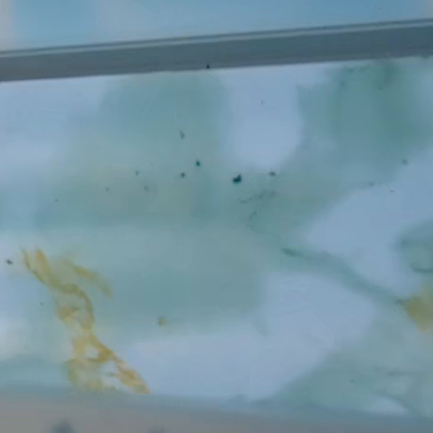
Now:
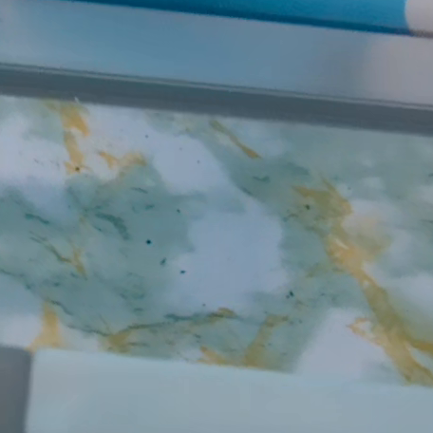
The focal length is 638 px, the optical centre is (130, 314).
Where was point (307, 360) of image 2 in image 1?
out of view
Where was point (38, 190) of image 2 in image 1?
out of view
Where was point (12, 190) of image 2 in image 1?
out of view
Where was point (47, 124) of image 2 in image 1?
out of view
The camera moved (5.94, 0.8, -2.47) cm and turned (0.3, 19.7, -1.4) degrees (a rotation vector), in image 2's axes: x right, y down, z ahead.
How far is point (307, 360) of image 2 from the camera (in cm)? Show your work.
Match in image 1: out of view, so can't triangulate
Depth ≈ 15.7 cm
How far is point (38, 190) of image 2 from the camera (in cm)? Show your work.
Match in image 1: out of view, so can't triangulate
Depth ≈ 15.6 cm
